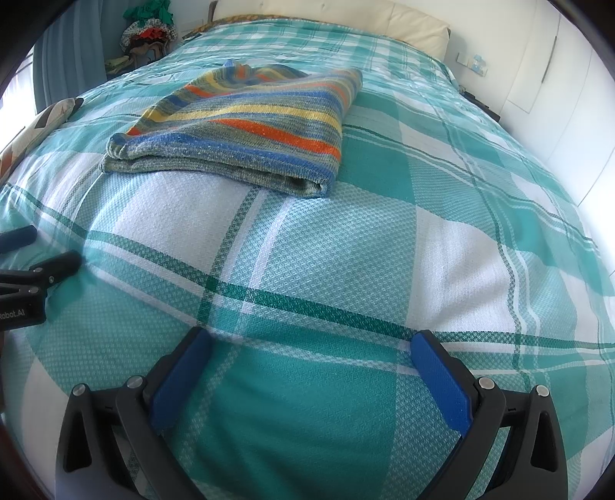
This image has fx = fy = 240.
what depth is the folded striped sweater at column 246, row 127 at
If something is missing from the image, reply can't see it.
Somewhere near 127 mm.
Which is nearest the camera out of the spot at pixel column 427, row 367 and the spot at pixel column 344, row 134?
The spot at pixel column 427, row 367 is nearer.
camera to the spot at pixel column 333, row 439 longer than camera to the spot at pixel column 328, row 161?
no
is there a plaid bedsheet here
yes
